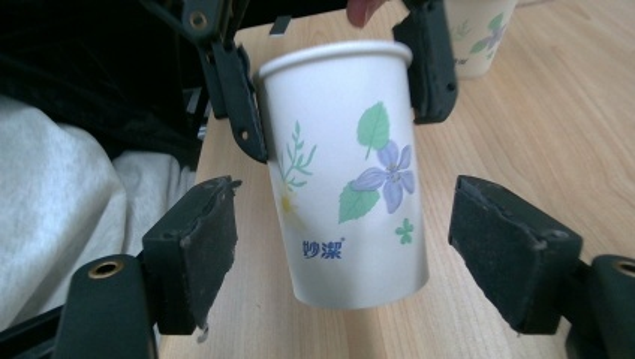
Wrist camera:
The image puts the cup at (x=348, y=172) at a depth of 0.101 meters.
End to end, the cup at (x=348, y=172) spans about 0.084 meters.
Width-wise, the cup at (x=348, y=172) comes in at 0.049 meters.
